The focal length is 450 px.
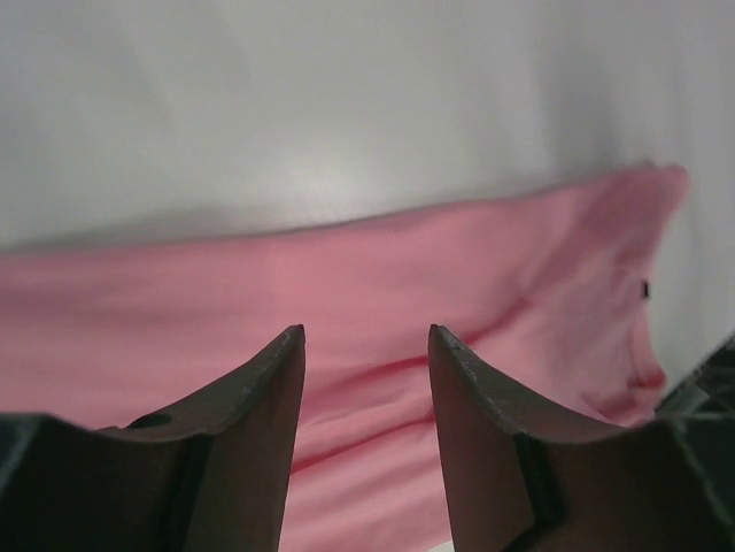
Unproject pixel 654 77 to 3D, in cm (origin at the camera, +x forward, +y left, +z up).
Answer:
(30.4, -19.4, 13.8)

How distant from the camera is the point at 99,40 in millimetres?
170

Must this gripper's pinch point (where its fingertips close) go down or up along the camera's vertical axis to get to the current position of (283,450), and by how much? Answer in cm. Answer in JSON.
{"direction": "down", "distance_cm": 2.4}

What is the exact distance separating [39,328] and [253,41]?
14.8 cm

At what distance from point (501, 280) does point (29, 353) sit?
239 millimetres

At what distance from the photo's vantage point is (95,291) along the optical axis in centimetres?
18.4

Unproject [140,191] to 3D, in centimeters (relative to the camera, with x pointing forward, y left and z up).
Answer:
(18.6, 9.6, 3.7)

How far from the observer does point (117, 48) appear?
173mm

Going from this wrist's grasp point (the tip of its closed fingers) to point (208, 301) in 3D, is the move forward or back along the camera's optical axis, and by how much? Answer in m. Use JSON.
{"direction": "forward", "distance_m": 0.055}

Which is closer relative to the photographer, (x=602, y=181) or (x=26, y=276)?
(x=26, y=276)

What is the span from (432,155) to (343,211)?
59 mm

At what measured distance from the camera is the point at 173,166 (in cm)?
18.9

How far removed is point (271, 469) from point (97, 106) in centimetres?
15.8

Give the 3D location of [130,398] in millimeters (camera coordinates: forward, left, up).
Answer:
(198, 107, -53)

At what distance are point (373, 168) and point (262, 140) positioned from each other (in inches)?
2.25

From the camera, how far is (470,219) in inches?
10.15

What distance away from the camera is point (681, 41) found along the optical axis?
30.9 centimetres

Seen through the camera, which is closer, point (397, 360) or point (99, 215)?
point (99, 215)

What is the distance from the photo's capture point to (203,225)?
0.198 m

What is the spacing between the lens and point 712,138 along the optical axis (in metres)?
0.349

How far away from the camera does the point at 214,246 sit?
0.661 ft

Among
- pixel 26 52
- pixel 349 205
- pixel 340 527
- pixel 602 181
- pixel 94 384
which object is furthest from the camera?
pixel 602 181

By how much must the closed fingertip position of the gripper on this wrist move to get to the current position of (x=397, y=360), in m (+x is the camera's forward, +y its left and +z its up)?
(0.104, -0.017, -0.028)

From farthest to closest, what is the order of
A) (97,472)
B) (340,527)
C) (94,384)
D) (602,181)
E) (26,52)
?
(602,181)
(340,527)
(94,384)
(26,52)
(97,472)

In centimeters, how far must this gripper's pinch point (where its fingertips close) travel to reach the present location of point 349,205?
9.5

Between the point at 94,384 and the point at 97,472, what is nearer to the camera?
the point at 97,472

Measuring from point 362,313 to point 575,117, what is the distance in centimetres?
18.4
